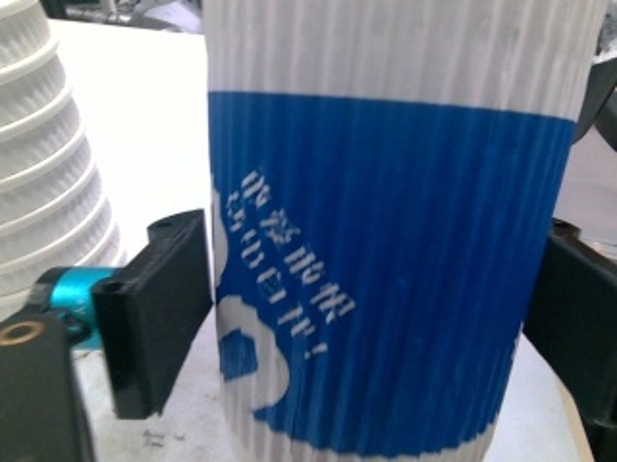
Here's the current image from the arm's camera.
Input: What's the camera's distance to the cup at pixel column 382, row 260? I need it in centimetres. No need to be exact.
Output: 6 centimetres.
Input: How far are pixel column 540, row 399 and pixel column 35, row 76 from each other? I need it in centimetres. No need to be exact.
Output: 22 centimetres.
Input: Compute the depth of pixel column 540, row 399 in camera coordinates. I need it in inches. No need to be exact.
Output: 7 inches.
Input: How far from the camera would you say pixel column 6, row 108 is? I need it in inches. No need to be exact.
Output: 5 inches.
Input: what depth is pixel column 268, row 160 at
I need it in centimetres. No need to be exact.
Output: 6 centimetres.
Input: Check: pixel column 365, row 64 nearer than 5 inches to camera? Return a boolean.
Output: True
